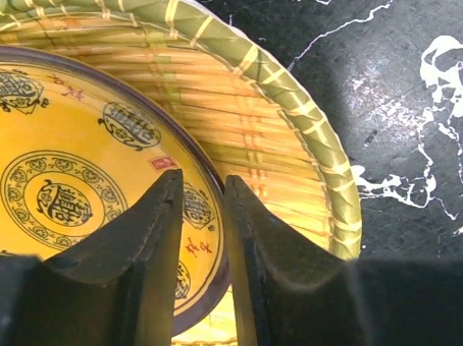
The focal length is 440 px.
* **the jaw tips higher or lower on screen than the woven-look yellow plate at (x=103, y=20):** lower
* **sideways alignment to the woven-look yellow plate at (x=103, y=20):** 3 centimeters left
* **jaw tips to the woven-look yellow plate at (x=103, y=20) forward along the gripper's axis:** 2 centimeters
